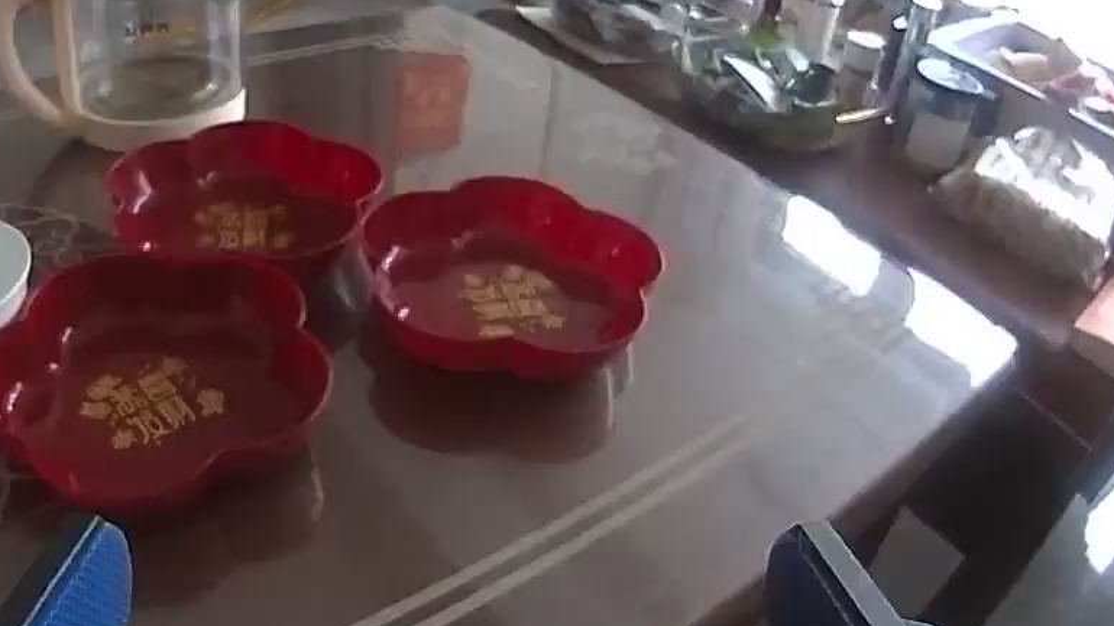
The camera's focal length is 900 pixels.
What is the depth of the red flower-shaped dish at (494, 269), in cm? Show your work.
Real size ≈ 16.4 cm
Opposite edges: (367, 261), (647, 290)
Size in the image = √((647 − 367)² + (290 − 261)²) = 281 px
Depth = focal length × real size ÷ size in the image = 900 × 16.4 ÷ 281 = 52.5 cm
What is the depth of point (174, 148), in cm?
57.9
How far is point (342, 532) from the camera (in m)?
0.378
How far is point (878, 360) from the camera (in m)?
0.505
